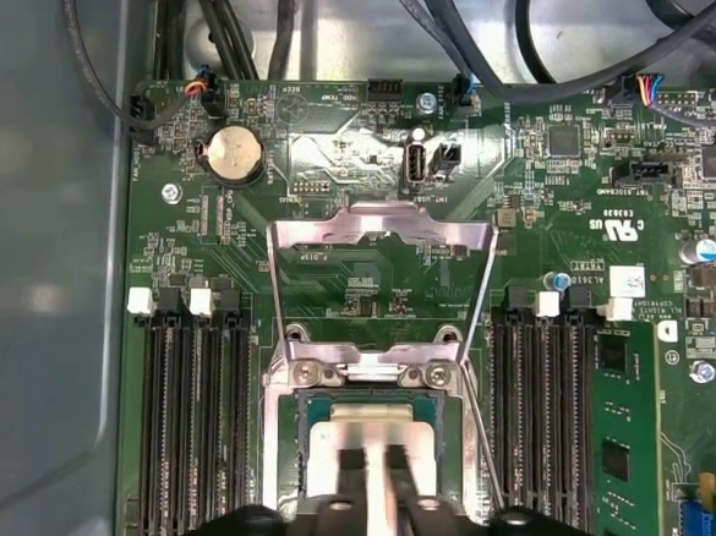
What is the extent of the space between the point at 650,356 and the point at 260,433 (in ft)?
0.422

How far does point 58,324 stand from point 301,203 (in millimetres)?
88

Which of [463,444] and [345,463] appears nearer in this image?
[345,463]

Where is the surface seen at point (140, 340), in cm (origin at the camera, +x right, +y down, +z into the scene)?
(-7.8, 2.6, 17.1)

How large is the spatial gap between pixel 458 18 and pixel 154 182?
0.118 m

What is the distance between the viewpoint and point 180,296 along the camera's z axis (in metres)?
0.160

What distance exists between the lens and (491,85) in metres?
0.163

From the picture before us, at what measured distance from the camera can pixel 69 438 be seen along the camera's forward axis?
5.67 inches

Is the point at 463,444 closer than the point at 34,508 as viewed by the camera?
No

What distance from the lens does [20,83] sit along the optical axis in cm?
12.1

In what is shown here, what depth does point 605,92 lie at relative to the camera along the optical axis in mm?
186

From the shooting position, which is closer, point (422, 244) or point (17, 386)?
point (17, 386)

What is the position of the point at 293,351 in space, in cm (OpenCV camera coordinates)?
(-2.3, 2.9, 17.0)

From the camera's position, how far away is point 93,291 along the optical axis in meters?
0.158

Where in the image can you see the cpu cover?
[378,228]

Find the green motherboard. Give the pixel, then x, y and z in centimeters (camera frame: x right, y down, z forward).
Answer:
(360, 169), at (0.1, -3.7, 18.1)

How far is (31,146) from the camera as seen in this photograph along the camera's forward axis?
0.411 ft

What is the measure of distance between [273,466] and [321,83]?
0.141 m

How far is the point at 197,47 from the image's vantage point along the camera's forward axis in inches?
7.84
